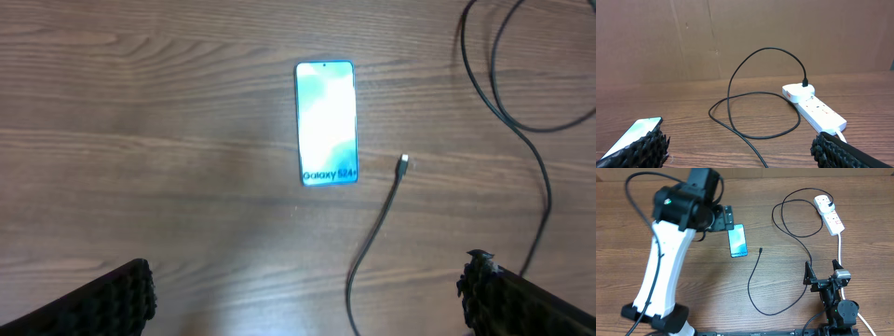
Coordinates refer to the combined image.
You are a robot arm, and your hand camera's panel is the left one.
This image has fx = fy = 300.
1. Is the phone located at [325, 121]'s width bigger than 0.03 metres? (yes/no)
yes
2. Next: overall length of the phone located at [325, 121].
approximately 0.155 metres
